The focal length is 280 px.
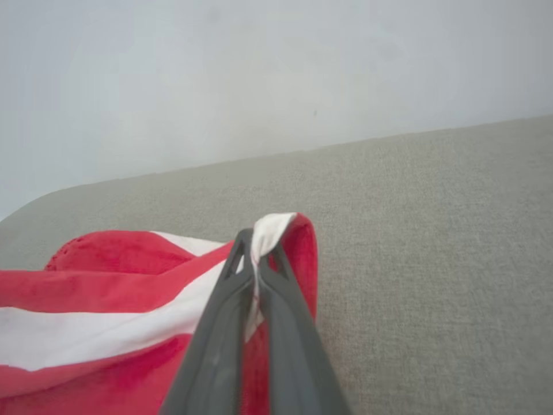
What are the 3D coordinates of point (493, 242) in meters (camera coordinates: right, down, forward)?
(0.131, 0.021, 0.173)

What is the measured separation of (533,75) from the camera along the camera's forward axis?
1.248 feet

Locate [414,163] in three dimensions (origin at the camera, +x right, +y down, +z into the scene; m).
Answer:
(0.126, -0.040, 0.264)

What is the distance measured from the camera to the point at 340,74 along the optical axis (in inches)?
17.12

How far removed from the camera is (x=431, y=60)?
0.40 meters

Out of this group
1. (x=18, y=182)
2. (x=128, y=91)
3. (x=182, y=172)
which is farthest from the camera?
(x=18, y=182)

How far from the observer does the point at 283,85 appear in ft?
1.52

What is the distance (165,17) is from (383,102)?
372 mm

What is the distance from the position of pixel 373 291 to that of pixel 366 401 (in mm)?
58

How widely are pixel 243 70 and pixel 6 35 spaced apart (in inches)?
19.34

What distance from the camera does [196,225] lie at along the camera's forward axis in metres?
0.26

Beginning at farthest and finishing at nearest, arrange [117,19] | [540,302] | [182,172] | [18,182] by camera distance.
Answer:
[18,182]
[117,19]
[182,172]
[540,302]

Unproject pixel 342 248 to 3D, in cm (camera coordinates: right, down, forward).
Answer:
(4.6, 2.8, 19.9)

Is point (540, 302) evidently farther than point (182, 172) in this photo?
No

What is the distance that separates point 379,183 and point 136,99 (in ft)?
1.62

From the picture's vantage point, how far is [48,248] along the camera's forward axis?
0.976 feet

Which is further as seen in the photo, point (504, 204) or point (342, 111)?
point (342, 111)

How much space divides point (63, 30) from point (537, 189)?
0.71 metres

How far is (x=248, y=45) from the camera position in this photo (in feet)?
1.44

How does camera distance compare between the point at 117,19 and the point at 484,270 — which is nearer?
the point at 484,270

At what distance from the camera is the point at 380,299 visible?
0.536 feet

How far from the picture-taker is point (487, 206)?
197 millimetres

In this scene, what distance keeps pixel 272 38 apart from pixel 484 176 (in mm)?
351
